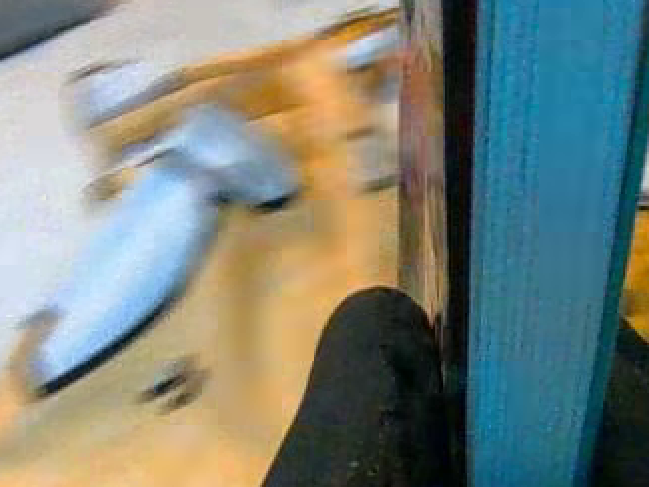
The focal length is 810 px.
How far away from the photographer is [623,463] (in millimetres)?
63

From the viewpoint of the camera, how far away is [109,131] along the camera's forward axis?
568mm

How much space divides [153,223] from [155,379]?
7.1cm

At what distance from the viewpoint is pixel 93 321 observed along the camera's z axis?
342 millimetres

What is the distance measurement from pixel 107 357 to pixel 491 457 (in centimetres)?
29.1

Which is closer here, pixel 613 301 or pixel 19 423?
pixel 613 301

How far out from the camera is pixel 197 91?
1.668ft

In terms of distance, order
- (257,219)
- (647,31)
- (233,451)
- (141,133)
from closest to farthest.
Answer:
(647,31), (233,451), (257,219), (141,133)

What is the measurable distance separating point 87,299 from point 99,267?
1.6cm

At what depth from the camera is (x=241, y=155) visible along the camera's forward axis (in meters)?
0.384

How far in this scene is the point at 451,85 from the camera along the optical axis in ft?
0.191

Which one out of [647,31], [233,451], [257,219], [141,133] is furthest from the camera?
[141,133]

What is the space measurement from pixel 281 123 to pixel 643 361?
0.348 m

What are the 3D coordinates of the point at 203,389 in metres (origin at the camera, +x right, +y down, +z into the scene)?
(-0.047, 0.057, 0.323)

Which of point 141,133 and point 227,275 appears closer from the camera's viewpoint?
point 227,275

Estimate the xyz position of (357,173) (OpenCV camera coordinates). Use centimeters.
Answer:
(1.6, -3.2, 37.6)

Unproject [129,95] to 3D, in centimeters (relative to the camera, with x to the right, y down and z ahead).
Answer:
(-12.7, -9.7, 54.9)

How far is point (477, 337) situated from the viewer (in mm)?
59

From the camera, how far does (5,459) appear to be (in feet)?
1.057

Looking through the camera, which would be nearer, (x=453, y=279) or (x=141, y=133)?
(x=453, y=279)

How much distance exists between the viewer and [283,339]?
329 millimetres
